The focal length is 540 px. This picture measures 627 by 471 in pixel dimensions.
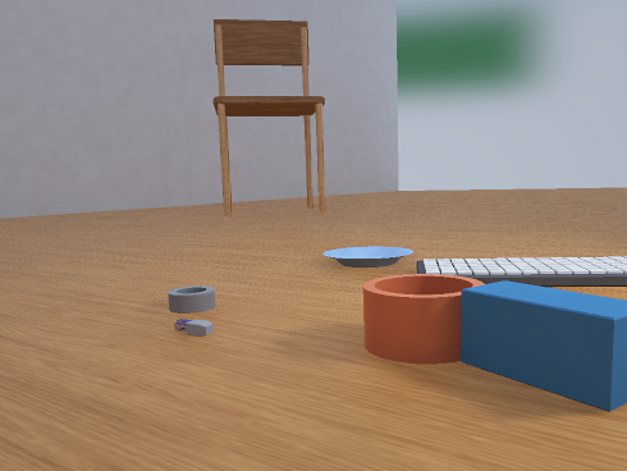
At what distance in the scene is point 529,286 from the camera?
371 mm

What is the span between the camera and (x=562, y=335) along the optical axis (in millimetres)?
306

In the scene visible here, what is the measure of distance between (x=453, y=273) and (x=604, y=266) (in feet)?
0.606

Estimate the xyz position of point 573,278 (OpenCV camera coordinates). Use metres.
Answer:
(0.300, 0.050, 0.609)

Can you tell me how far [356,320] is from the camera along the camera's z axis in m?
0.503

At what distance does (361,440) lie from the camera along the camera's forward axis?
10.58 inches

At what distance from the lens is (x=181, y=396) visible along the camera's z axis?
0.340 metres

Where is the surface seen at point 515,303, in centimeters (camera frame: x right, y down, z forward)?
(12.7, 4.3, 33.3)

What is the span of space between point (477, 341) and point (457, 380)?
3.4 cm

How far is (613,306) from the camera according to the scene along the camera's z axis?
0.998 ft

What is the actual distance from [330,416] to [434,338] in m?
0.110

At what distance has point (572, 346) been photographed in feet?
0.987

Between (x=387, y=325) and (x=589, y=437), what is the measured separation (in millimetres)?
157

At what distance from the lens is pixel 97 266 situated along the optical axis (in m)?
0.917

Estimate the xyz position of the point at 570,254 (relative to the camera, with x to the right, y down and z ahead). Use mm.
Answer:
(418, 31, 863)

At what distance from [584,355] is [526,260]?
1.428 feet

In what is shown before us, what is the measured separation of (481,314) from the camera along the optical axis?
1.168 feet
